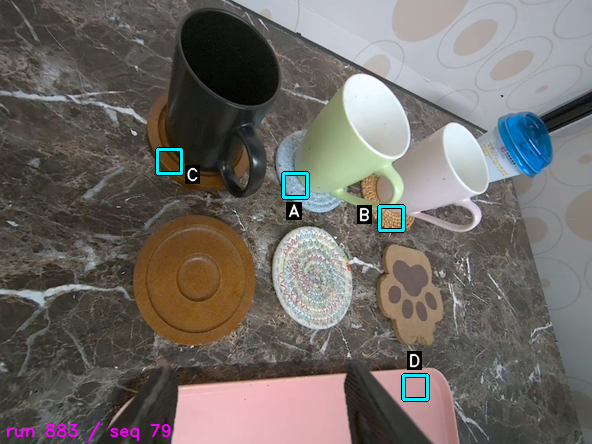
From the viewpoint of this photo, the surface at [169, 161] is 25.2 centimetres away.
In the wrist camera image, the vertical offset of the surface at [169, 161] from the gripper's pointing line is 3.2 centimetres up.
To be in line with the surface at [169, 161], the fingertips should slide 8.7 centimetres left.
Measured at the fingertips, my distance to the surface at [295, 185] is 24.6 centimetres.
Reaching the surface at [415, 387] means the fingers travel 18.8 centimetres right, 21.1 centimetres down and 14.1 centimetres forward.
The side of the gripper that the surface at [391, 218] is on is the right.
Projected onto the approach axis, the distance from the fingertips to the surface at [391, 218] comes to 27.8 centimetres.
